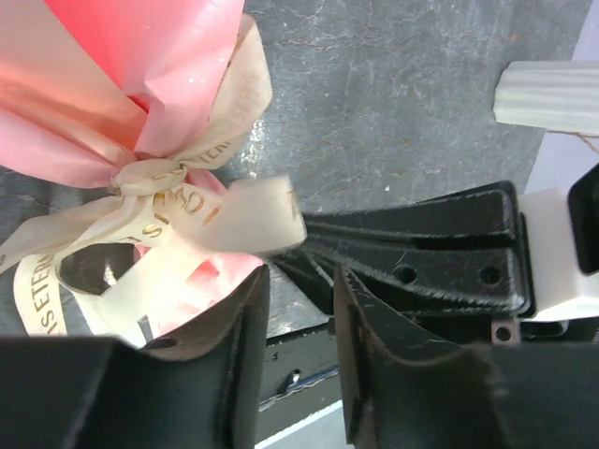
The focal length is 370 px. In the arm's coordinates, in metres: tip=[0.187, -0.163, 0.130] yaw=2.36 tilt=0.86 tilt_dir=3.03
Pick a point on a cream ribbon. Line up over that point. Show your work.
Cream ribbon: pixel (188, 224)
Spot straight below the gripper: (173, 203)
Gap right in the image ≈ -0.030 m (measured in the arm's xy plane; from this camera angle, the point appears right of the landing spot)
Gap up in the image ≈ 0.020 m (measured in the arm's xy plane; from this camera angle, the point appears below the landing spot)
Image right, in the arm's axes = (cos(yaw), sin(yaw)) = (cos(2.36), sin(2.36)) = (-0.710, 0.704)
Image up, in the arm's axes = (-sin(yaw), cos(yaw)) = (-0.704, -0.710)
Move = gap right * image right + gap up * image up = -0.030 * (-0.710, 0.704) + 0.020 * (-0.704, -0.710) = (0.007, -0.035) m
Goal = tip + move = (0.187, -0.163) + (0.007, -0.035) = (0.194, -0.198) m
Distance to move = sqrt(0.007^2 + (-0.035)^2) = 0.036 m
Lined up to begin with (within 0.02 m)? 0.036 >= 0.02, so no
